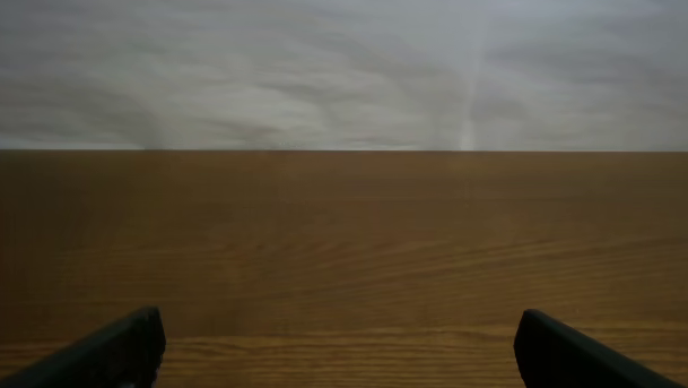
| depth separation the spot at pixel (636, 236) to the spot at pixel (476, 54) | 13.6 cm. |
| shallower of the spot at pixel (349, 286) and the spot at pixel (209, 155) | The spot at pixel (349, 286). |
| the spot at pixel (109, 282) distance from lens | 34.6 cm. |
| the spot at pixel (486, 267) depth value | 38.6 cm. |
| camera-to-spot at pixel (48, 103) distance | 56.3 cm. |
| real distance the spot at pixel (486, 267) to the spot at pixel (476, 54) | 36.1 cm. |
